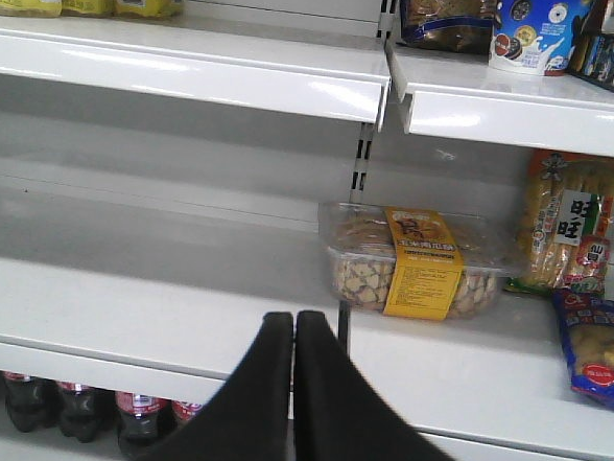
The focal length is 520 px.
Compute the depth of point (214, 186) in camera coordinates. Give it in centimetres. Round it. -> Approximately 80 centimetres
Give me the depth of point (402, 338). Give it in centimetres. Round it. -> Approximately 59 centimetres
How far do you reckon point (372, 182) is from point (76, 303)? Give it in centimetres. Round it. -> Approximately 43 centimetres
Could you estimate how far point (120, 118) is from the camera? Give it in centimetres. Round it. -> Approximately 77 centimetres
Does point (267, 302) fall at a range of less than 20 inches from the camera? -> No
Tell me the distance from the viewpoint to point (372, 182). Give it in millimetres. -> Approximately 766 millimetres
